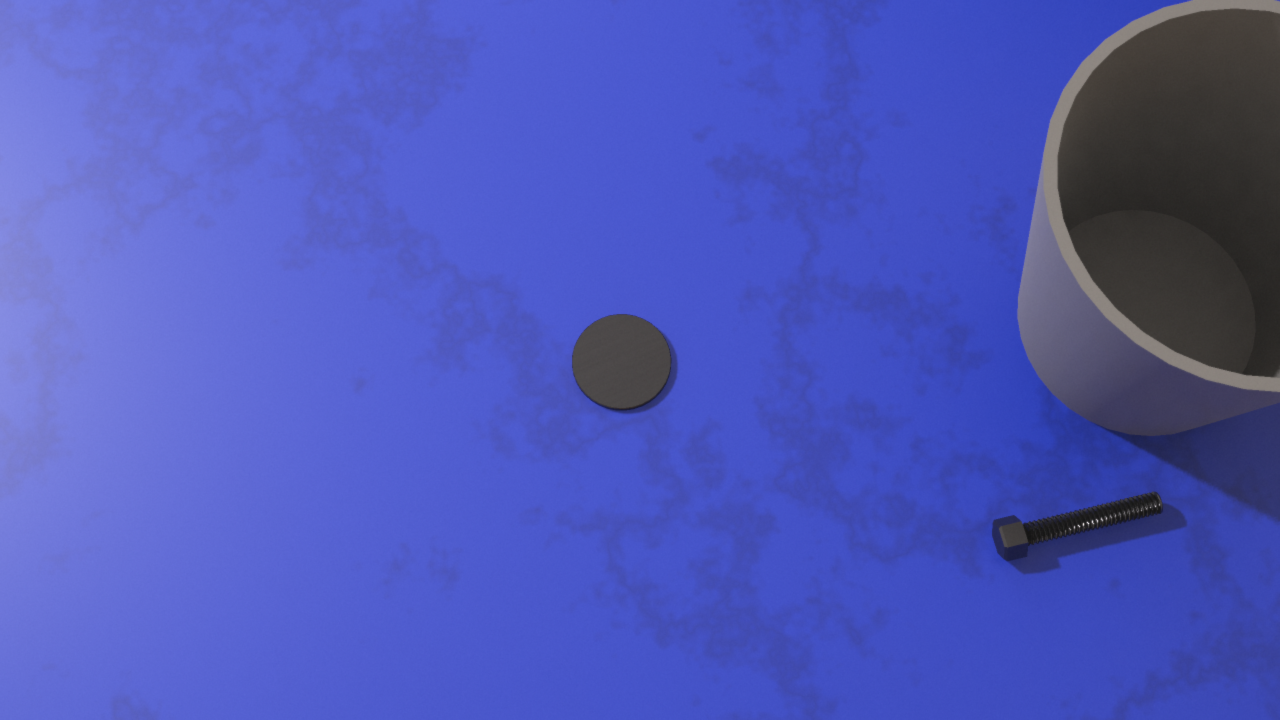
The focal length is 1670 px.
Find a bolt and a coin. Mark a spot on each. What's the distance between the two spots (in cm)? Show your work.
Bolt: pixel (1079, 521), depth: about 41.1 cm
Coin: pixel (621, 362), depth: about 42.8 cm
Gap in the image plane: about 12.0 cm
Depth gap = 42.8 - 41.1 = 1.7 cm
Distance = sqrt(gap in the image plane^2 + depth gap^2) = sqrt(12.0^2 + 1.7^2) = 12.1 cm
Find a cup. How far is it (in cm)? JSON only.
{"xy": [1162, 224], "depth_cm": 43.8}
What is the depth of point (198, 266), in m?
0.44
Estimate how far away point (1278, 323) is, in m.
0.42
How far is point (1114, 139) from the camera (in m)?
0.40
